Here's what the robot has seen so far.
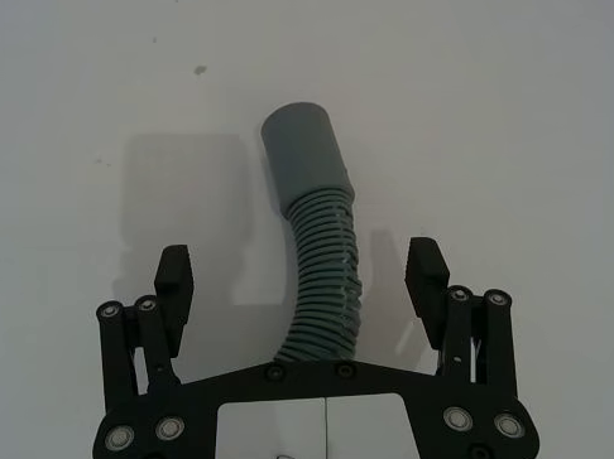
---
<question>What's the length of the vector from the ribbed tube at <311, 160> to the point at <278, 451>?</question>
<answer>around 3.4 in</answer>
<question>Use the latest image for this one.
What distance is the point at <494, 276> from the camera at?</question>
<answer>around 7.1 in</answer>
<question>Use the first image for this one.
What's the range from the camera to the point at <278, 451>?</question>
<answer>around 4.0 in</answer>
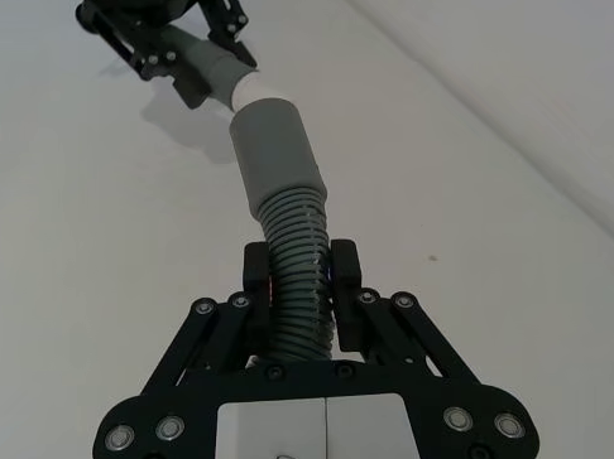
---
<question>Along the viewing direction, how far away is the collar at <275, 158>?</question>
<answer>around 6.9 in</answer>
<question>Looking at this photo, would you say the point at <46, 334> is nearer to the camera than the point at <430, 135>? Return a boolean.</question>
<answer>true</answer>
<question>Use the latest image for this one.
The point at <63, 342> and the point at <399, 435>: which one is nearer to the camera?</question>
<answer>the point at <399, 435></answer>
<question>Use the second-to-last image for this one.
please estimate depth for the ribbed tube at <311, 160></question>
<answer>around 6.2 in</answer>
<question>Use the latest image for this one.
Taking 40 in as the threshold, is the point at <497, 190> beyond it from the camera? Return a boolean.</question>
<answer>false</answer>
